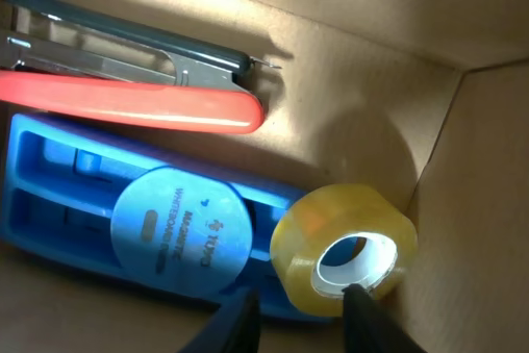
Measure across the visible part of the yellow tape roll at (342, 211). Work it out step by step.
Actual span ≈ 5.2 cm
Edges: (280, 277), (404, 215)
Span in the image = √((404 - 280)² + (277 - 215)²) = 139 px
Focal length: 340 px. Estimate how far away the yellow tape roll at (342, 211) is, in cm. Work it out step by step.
Depth = focal length × actual span / span in the image = 340 × 5.2 / 139 = 12.7 cm
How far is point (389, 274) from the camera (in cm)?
13.6
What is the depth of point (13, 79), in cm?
12.1
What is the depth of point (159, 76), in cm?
12.9
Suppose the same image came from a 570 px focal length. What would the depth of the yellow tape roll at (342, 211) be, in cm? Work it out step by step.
Depth = focal length × actual span / span in the image = 570 × 5.2 / 139 = 21.3 cm
